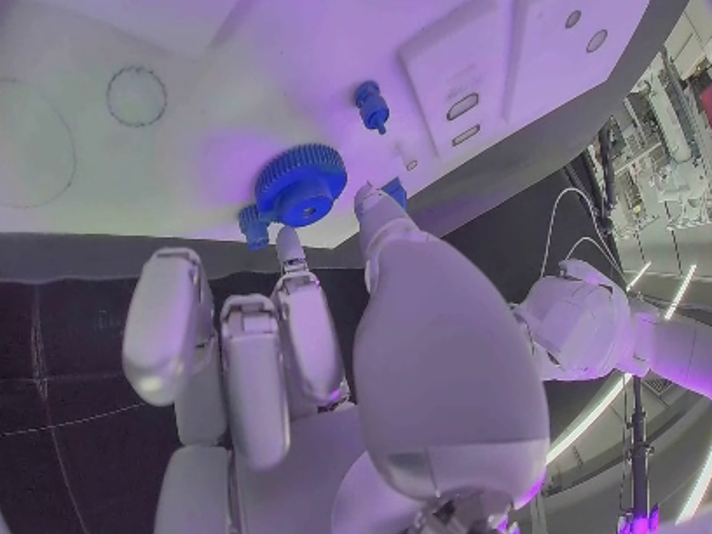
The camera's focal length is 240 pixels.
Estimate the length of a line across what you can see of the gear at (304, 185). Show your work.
Physical span ≈ 5.6 cm
Edges: (256, 194), (346, 178)
Span in pixels = √((346 − 256)² + (194 − 178)²) = 91 px
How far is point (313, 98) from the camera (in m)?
0.098
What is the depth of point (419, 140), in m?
0.163
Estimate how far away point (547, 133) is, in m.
0.229
